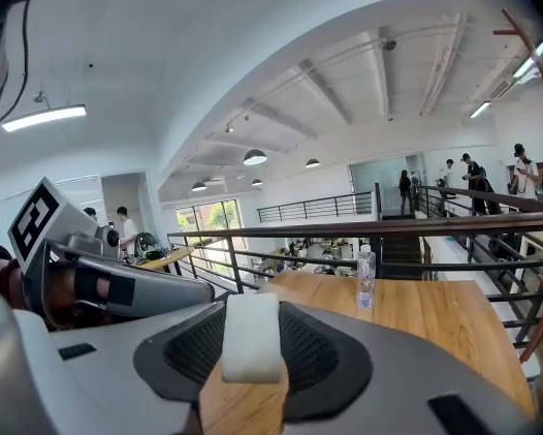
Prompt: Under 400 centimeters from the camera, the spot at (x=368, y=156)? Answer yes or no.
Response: no

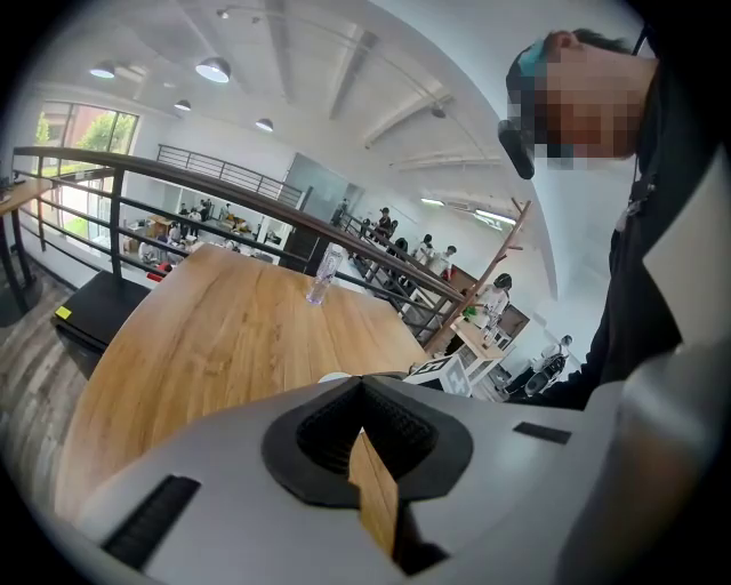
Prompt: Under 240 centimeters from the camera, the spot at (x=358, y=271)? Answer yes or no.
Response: no

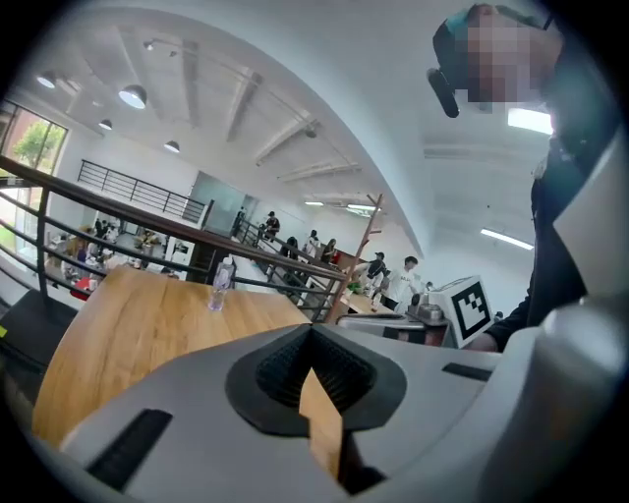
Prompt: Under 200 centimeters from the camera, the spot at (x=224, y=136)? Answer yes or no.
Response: no

